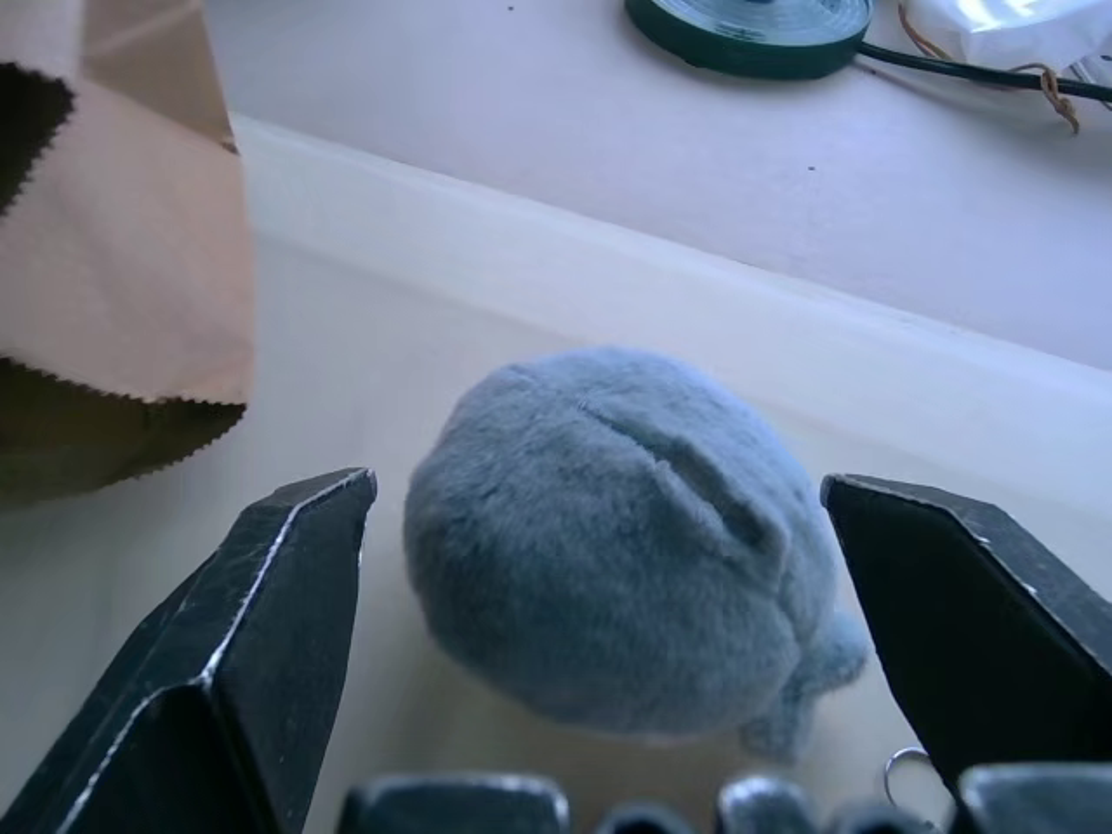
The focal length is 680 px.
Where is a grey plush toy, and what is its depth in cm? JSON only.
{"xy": [622, 548], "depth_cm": 8.8}
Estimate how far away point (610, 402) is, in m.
0.096
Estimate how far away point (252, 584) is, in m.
0.065
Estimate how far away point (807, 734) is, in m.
0.113
